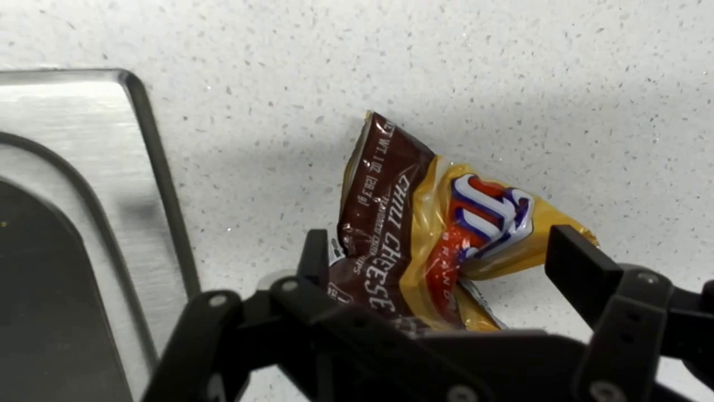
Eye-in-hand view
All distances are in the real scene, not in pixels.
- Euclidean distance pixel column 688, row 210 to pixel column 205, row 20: 0.31 meters
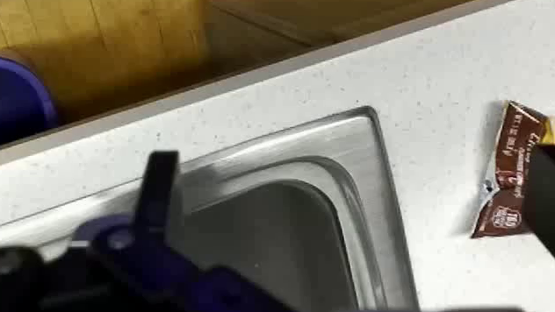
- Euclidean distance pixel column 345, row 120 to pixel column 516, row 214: 0.15 meters
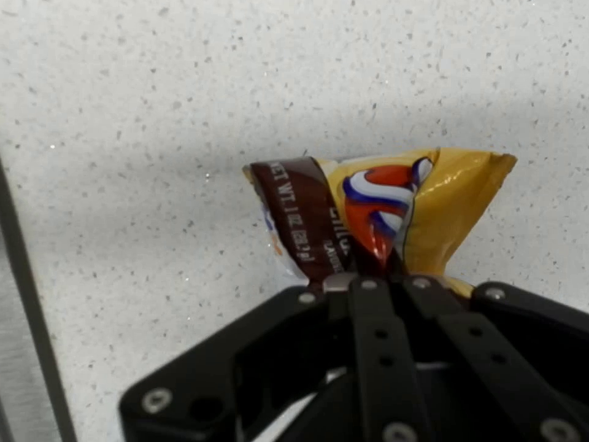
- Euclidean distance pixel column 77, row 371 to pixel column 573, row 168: 0.29 meters
